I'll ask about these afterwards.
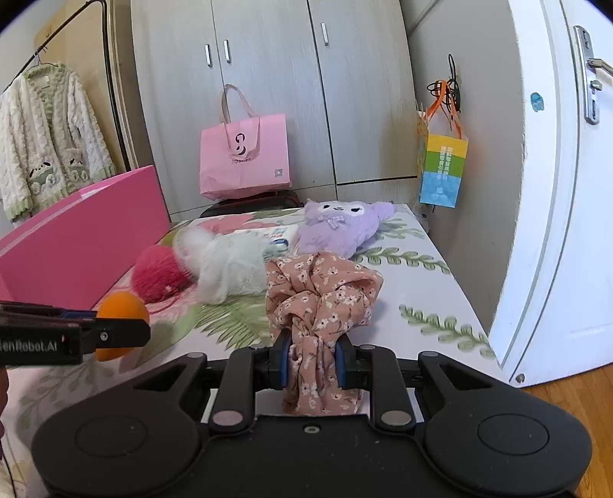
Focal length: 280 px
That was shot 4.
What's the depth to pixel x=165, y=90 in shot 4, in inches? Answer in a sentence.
Pixel x=165, y=90 in shot 4 sits about 32.6 inches away.
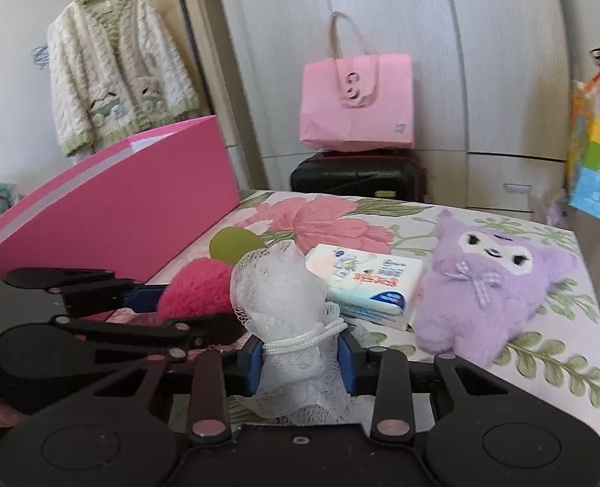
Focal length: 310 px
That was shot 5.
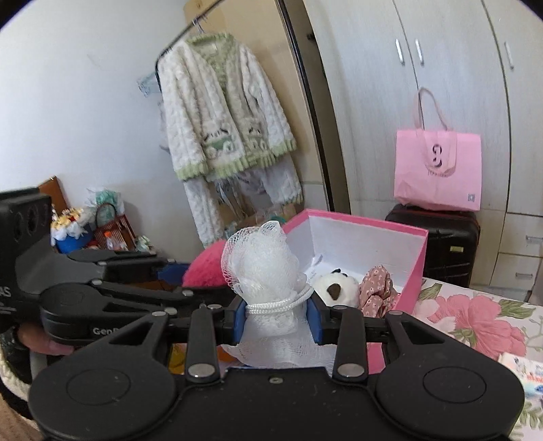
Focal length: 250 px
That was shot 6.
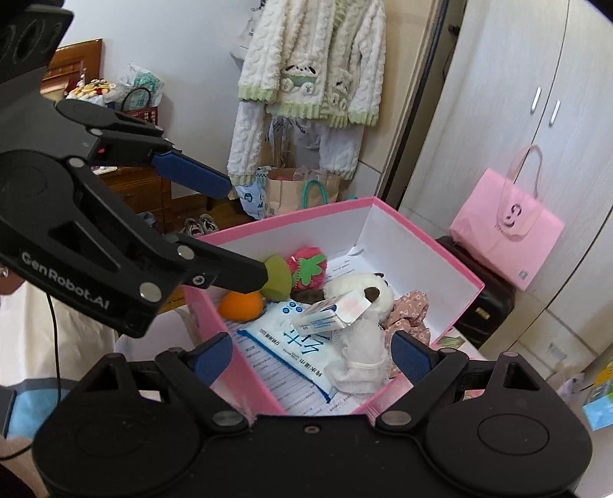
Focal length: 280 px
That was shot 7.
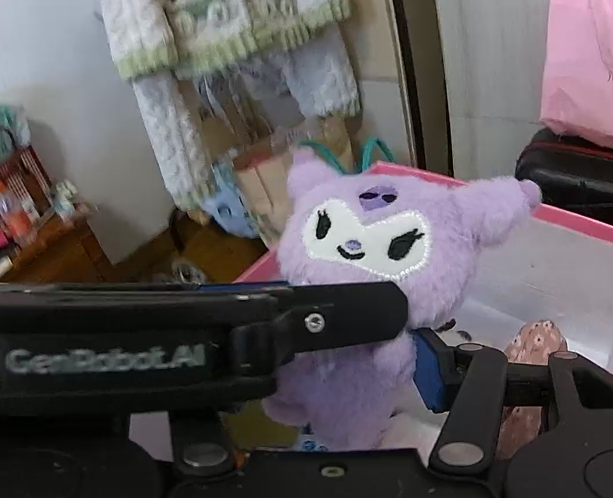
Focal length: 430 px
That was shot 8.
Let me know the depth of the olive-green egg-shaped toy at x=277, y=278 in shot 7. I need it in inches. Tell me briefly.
Maybe 12.8 inches.
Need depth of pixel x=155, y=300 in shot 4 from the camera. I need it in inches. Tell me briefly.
Close to 9.4 inches.
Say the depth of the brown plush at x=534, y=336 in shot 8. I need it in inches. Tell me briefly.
Roughly 8.2 inches from the viewpoint.
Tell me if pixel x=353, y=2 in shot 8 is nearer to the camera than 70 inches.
Yep
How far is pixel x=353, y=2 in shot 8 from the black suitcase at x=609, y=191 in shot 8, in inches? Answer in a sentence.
I'd say 30.5 inches.
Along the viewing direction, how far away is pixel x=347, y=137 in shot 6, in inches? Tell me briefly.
Close to 36.7 inches.
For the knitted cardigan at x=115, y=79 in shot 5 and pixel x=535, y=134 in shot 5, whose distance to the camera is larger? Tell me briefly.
The knitted cardigan at x=115, y=79 in shot 5, I'd say.
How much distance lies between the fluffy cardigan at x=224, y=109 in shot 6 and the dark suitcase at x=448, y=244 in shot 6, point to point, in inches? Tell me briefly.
37.7 inches
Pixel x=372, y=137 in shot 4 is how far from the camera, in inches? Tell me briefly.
Approximately 38.2 inches.
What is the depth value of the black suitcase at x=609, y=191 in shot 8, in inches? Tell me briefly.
Close to 23.3 inches.
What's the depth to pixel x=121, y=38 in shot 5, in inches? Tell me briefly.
Approximately 32.1 inches.
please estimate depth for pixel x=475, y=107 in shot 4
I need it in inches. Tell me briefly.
20.4 inches from the camera.
